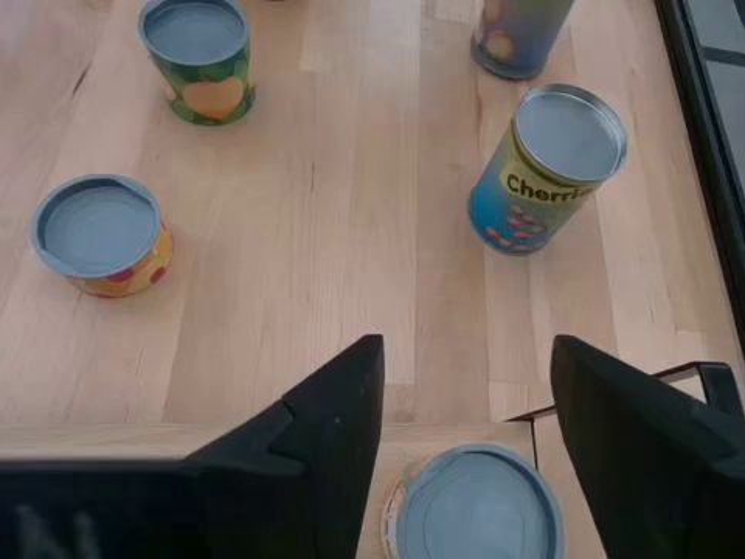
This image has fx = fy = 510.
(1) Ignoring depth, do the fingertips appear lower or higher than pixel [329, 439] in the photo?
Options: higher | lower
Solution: higher
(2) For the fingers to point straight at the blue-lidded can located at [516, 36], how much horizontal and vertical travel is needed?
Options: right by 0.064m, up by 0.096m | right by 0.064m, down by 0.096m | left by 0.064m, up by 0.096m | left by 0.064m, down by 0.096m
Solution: right by 0.064m, up by 0.096m
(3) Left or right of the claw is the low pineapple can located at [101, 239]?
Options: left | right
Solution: left
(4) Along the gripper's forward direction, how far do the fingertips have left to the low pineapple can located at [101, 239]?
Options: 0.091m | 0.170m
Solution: 0.170m
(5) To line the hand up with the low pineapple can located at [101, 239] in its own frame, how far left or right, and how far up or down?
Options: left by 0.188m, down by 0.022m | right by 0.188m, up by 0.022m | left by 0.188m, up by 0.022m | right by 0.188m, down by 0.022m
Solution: left by 0.188m, down by 0.022m
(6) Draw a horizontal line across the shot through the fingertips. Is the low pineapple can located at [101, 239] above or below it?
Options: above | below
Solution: above
